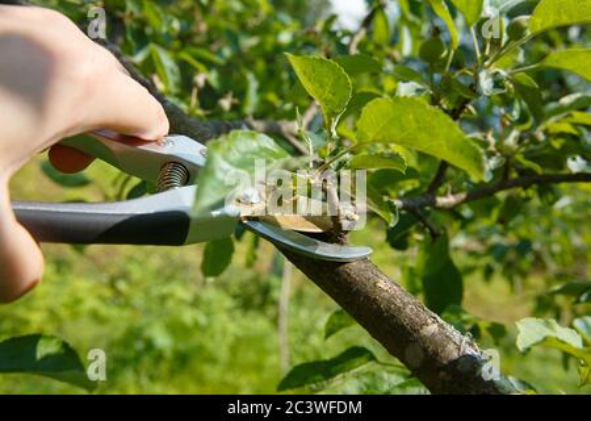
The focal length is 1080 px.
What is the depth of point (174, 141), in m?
0.528
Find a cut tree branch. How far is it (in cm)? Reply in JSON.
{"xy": [369, 295], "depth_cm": 48.1}
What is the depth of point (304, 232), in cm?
50.9
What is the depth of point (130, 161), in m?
0.527
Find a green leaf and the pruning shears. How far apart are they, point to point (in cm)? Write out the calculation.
Green leaf: pixel (419, 132), depth ~ 44.0 cm
Pruning shears: pixel (159, 205), depth ~ 47.7 cm
Offset in the image plane ~ 11.5 cm
Depth offset = 47.7 - 44.0 = 3.7 cm
Straight-line distance = sqrt(offset in the image plane**2 + depth offset**2) = sqrt(11.5**2 + 3.7**2) = 12.1 cm
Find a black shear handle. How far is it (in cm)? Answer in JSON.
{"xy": [112, 220], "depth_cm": 46.1}
